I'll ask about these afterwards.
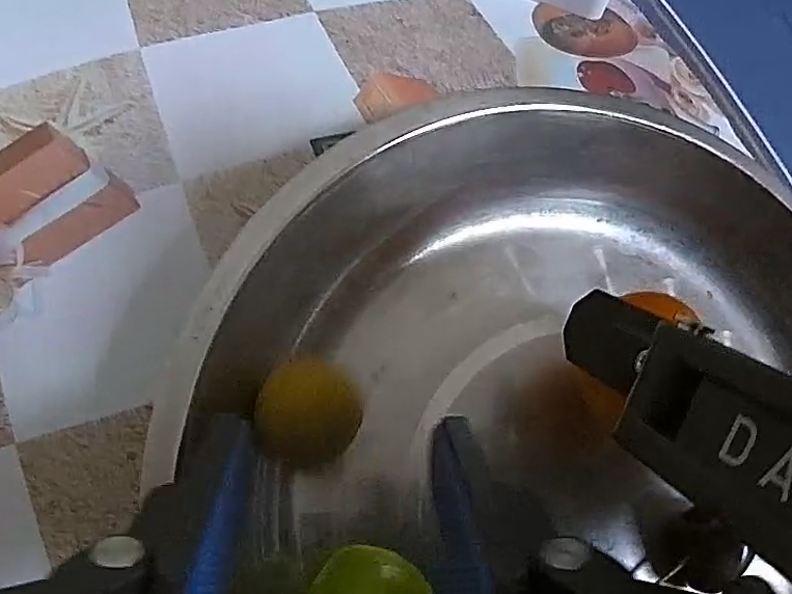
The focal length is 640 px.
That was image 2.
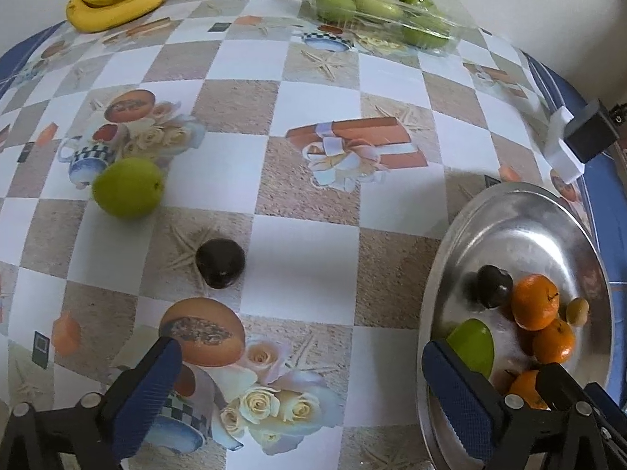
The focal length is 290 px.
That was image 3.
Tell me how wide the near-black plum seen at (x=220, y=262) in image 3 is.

2.7 centimetres or so.

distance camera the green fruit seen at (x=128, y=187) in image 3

Around 14.3 centimetres.

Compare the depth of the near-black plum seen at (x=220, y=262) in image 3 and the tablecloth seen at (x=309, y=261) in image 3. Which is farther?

The tablecloth is the more distant one.

